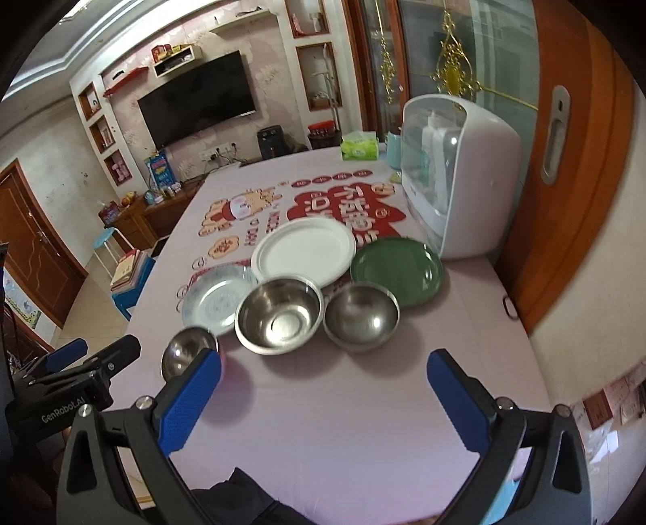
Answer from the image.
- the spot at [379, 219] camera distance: 0.575 metres
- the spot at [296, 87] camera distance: 1.550 metres
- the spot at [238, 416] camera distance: 0.323 metres
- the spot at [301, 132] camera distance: 1.933 metres
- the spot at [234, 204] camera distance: 0.754 metres
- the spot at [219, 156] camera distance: 2.041 metres
